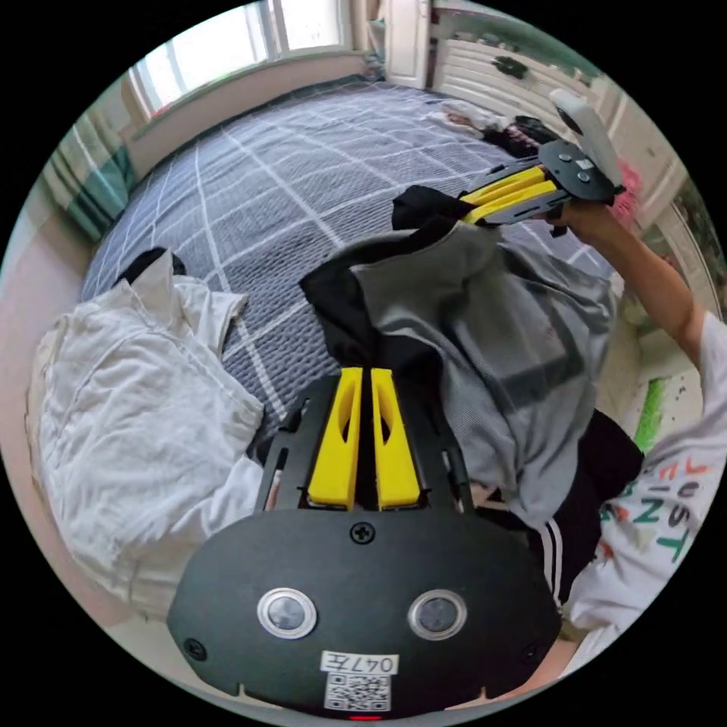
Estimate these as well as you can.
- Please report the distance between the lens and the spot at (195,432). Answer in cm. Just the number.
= 22.5
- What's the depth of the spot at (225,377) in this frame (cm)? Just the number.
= 25.6
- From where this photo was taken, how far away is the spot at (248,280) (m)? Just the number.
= 0.332
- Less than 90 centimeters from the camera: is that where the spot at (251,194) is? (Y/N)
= Y
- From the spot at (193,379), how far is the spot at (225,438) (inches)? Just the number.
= 4.3
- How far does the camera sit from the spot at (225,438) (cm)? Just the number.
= 24.3
